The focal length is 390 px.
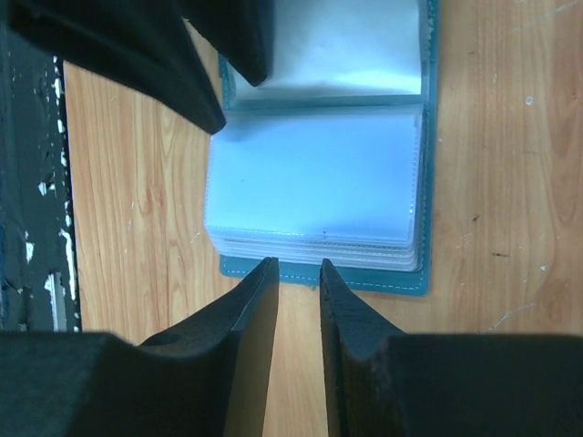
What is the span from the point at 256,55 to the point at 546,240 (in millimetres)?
146

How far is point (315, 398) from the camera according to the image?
0.660ft

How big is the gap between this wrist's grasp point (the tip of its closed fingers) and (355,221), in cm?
3.3

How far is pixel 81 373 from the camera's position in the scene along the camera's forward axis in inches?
1.30

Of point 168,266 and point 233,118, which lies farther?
point 168,266

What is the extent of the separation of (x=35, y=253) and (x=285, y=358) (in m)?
0.18

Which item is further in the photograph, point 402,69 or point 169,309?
point 169,309

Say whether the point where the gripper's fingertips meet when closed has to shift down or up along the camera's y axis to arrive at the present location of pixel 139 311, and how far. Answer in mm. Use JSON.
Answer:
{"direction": "down", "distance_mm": 37}

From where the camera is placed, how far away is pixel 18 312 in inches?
10.79

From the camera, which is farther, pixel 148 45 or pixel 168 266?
pixel 168 266

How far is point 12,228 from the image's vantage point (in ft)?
0.88

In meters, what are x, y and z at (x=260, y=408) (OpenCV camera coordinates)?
(-0.008, 0.051, 0.107)

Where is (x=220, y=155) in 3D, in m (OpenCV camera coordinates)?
(-0.032, -0.029, 0.184)

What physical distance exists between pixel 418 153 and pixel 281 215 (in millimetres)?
63

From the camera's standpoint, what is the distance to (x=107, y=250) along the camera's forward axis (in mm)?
242

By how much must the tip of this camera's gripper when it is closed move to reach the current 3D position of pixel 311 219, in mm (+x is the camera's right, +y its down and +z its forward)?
(7, -18, 19)

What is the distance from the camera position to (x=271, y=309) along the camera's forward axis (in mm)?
128

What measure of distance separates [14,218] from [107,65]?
17.5cm

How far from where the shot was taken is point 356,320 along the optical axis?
0.287ft

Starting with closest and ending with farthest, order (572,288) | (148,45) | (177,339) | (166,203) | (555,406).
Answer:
1. (555,406)
2. (177,339)
3. (148,45)
4. (572,288)
5. (166,203)

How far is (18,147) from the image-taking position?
26.1cm

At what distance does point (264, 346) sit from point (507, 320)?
11.4cm

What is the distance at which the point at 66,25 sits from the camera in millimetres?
140

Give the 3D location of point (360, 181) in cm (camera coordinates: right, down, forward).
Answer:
(2.9, -1.5, 16.1)

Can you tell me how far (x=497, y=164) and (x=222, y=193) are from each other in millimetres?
121

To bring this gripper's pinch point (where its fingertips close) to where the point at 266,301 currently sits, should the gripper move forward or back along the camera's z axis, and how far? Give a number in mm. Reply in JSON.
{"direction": "back", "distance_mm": 36}

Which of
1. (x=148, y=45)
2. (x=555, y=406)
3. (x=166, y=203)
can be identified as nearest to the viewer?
(x=555, y=406)
